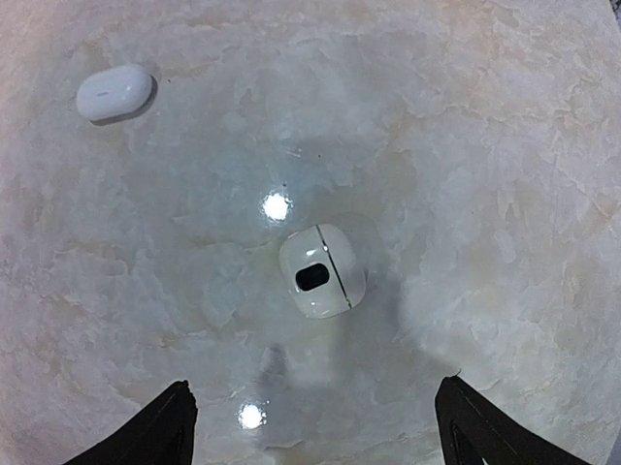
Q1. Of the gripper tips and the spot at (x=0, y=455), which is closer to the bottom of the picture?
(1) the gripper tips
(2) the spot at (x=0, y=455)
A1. 2

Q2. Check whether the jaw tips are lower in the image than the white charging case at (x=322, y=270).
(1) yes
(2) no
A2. 1

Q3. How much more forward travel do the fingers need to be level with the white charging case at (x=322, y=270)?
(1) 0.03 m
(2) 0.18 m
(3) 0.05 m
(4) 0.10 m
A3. 4

